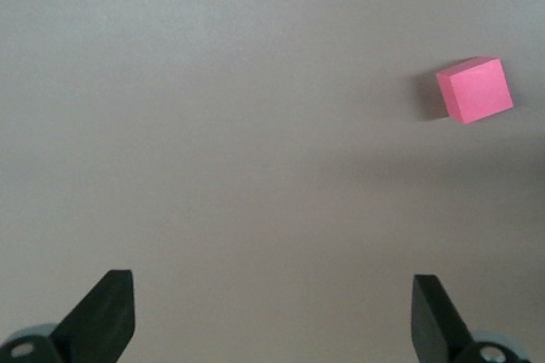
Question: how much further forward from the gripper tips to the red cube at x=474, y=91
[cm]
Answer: About 38.1 centimeters

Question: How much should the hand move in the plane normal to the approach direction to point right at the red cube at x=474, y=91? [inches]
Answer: Right by 8.1 inches / up by 2.6 inches

